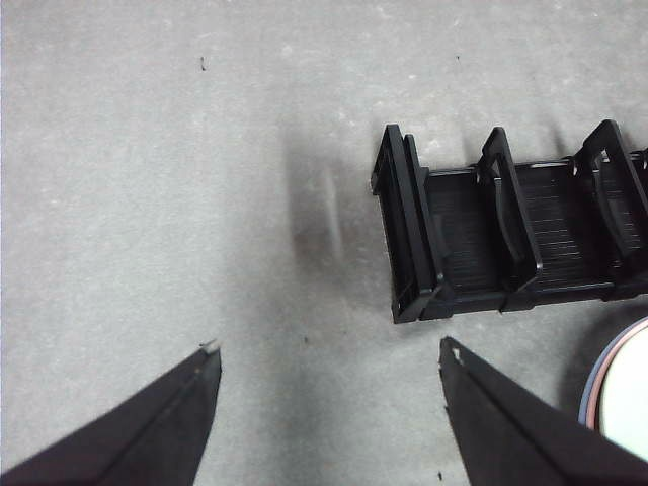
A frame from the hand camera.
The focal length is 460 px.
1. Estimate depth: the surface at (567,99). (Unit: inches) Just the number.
16.7
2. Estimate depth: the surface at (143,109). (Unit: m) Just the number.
0.400
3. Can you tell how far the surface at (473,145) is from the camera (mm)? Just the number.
401
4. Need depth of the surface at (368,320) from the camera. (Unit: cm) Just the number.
33.9
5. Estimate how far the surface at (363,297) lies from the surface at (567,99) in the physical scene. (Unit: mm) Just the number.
269
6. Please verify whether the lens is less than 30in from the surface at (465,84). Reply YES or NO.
YES.
